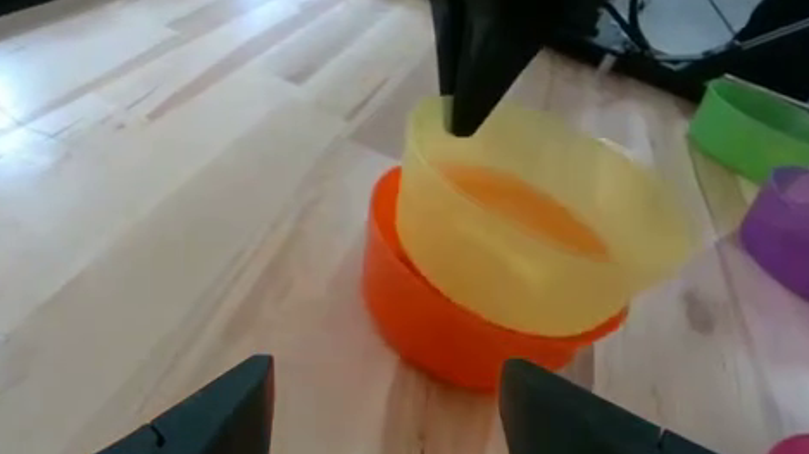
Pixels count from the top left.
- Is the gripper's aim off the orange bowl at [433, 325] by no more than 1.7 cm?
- No
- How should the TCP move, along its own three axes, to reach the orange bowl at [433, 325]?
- Right: 2.3 cm / down: 3.2 cm / forward: 10.2 cm
